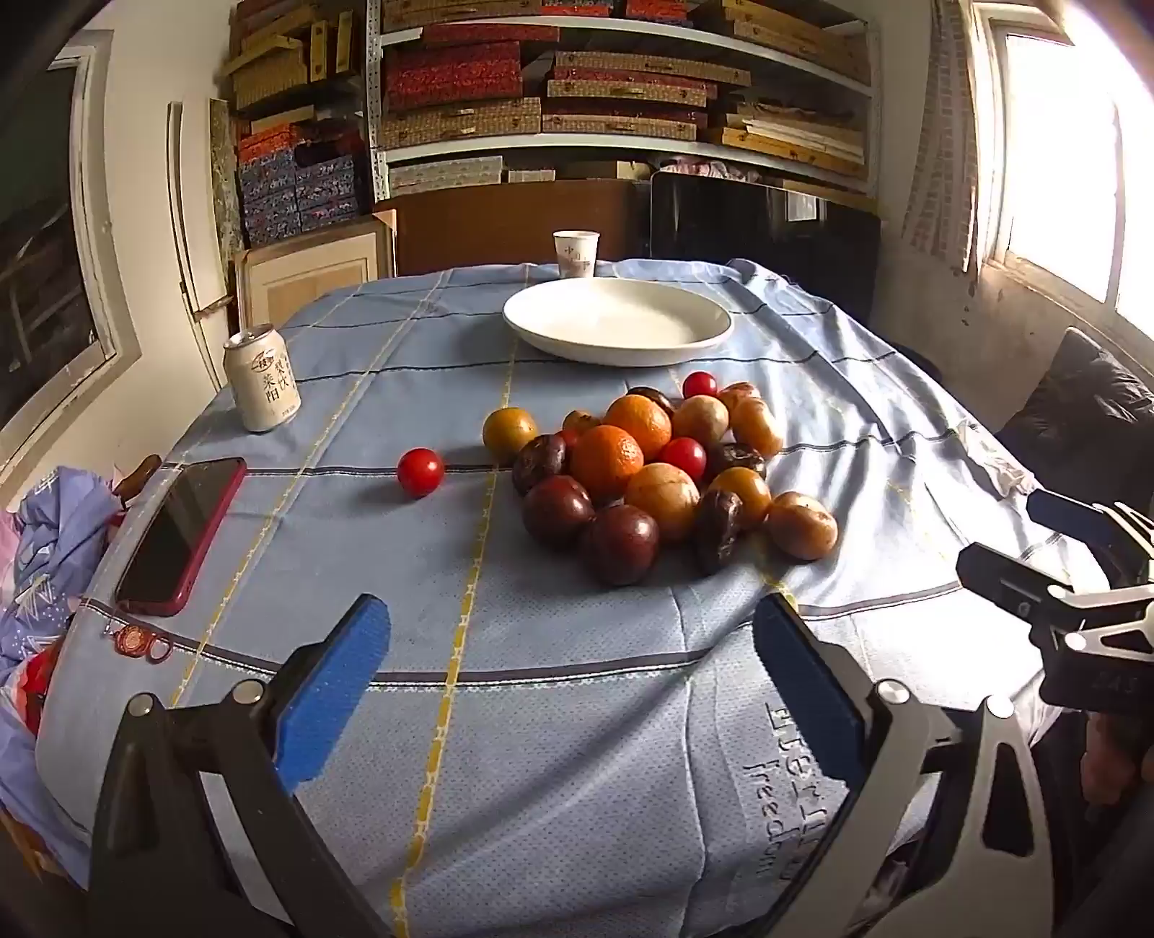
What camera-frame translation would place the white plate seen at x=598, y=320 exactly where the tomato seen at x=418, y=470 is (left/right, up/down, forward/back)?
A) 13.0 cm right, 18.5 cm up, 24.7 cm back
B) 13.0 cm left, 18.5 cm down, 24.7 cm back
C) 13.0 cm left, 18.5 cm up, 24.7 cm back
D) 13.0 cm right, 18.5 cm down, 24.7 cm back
B)
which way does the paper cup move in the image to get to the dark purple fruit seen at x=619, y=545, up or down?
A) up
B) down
B)
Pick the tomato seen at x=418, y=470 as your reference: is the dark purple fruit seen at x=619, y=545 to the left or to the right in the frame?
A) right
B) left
A)
